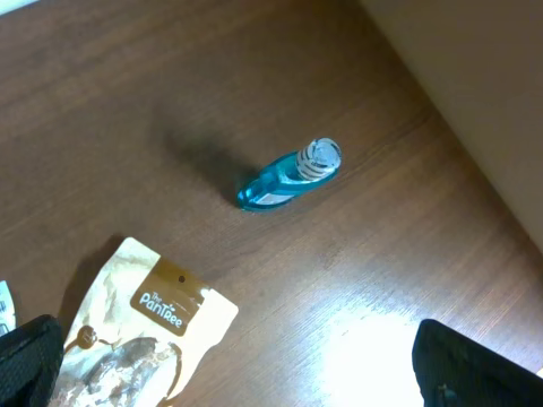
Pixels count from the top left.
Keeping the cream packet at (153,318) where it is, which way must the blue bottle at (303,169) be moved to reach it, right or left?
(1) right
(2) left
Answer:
2
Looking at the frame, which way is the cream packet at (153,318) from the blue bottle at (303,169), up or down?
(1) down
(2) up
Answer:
1
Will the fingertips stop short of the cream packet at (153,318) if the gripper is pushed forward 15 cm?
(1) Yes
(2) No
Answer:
1
